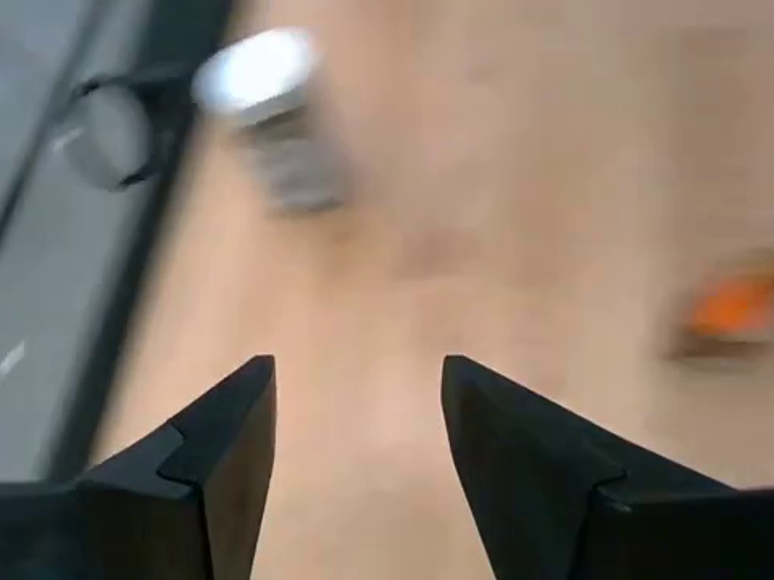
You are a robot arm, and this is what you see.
1. To get my fingers lined up with the white-lidded jar, which way and how far do I move sideways?
left 4.0 centimetres
2. Forward gap along the approach axis between gripper tips and the white-lidded jar?
17.6 centimetres
